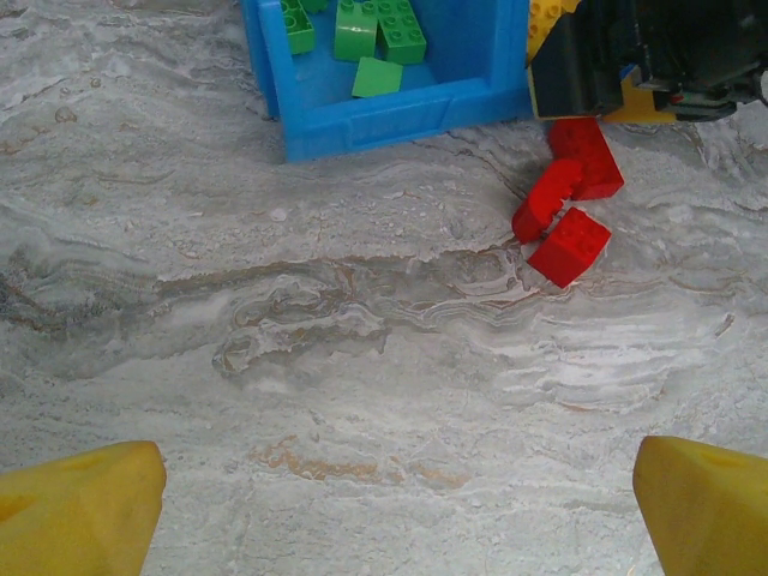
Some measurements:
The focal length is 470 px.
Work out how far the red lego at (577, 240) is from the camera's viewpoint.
0.298 m
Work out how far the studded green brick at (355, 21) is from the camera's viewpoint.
0.355 m
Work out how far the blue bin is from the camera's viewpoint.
0.312 m
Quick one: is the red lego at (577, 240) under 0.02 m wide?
no
